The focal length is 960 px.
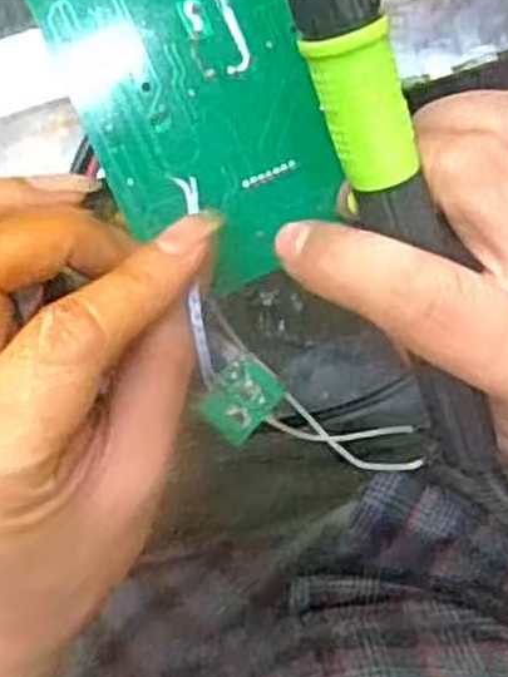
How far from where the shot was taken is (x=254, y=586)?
0.486m

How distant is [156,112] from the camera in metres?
0.282

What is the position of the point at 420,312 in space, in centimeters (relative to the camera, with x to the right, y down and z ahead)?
(4.1, -0.6, 23.2)

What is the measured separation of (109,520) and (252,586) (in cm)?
22.8

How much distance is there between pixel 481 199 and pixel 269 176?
7.3 centimetres

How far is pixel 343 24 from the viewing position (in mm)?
220

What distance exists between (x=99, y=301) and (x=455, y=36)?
146mm

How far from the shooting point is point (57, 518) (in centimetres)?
26.0

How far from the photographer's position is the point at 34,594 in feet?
0.878

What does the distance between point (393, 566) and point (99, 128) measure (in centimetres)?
29.9

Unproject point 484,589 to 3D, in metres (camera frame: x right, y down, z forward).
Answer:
(0.117, 0.126, 0.490)

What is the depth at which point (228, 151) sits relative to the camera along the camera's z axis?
28.6cm

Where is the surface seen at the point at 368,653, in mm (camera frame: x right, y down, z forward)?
(44, 120, 377)

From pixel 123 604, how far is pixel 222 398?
236 mm

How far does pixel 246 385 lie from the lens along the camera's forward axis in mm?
300

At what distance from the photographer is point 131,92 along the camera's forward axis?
28.0 centimetres

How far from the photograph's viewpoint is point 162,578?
50.3 centimetres

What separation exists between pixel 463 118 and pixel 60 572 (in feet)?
0.538
